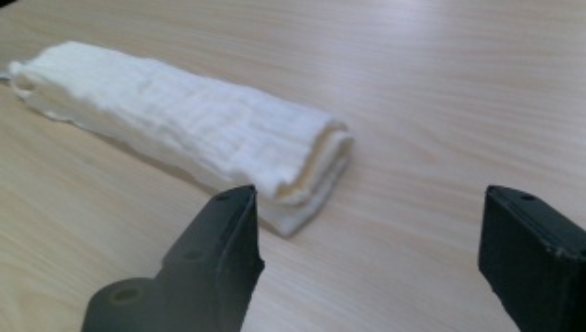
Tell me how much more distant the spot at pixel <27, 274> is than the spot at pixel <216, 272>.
Approximately 15.3 cm
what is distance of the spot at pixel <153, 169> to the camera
Approximately 26.4 cm
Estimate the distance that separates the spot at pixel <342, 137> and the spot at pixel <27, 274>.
Approximately 17.9 cm
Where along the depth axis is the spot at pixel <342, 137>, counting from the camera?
Approximately 21.6 cm
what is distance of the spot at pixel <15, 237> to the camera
Approximately 24.5 cm
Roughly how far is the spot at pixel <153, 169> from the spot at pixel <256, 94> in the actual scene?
Approximately 8.1 cm
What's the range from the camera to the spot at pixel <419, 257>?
Approximately 17.7 cm
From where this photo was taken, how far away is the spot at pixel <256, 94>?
Approximately 24.4 cm
